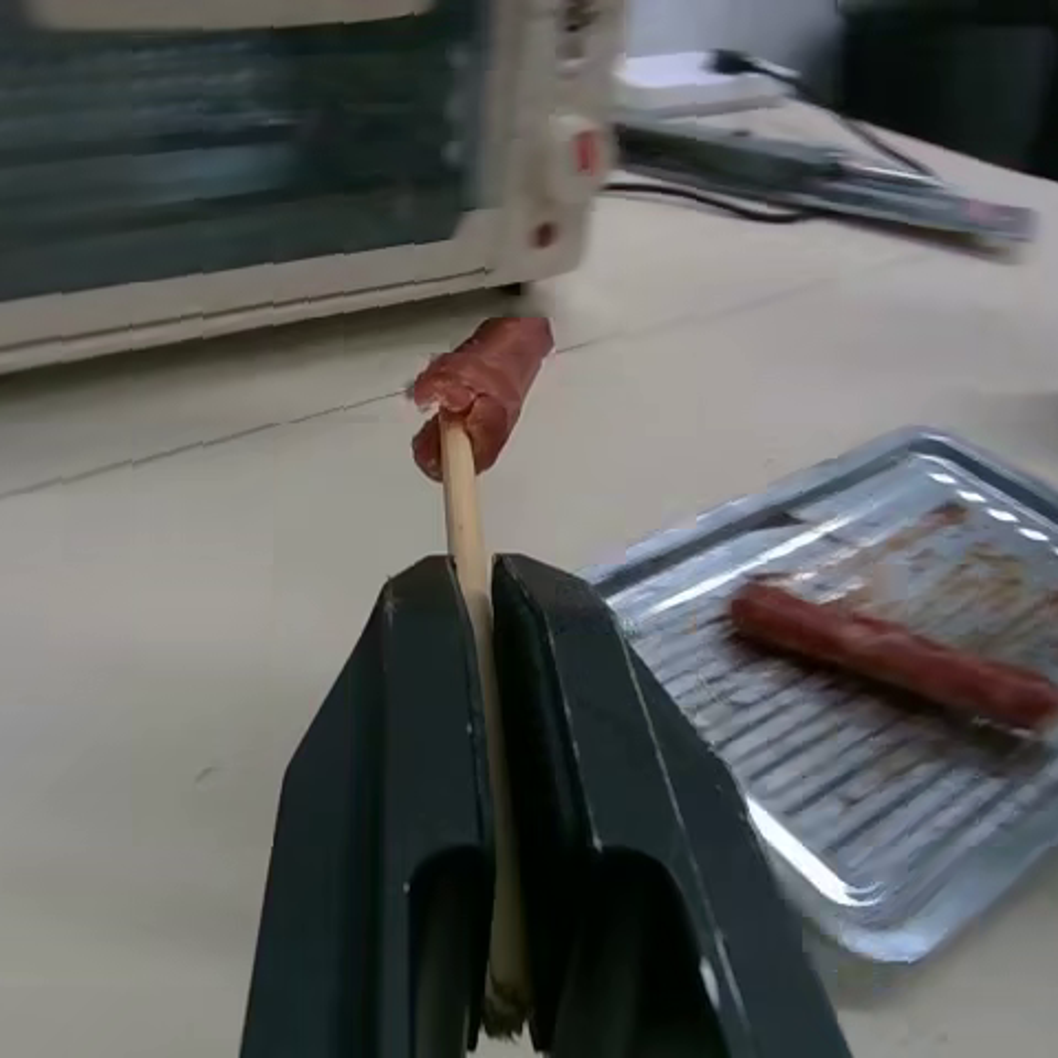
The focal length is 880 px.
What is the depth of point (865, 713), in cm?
24.6
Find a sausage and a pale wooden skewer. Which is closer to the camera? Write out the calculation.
Sausage: at (1010, 695), depth ≈ 23.5 cm
Pale wooden skewer: at (510, 981), depth ≈ 6.6 cm
Compare the depths: 6.6 < 23.5
Closer: pale wooden skewer
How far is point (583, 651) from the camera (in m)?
0.07
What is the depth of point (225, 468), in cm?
33.2
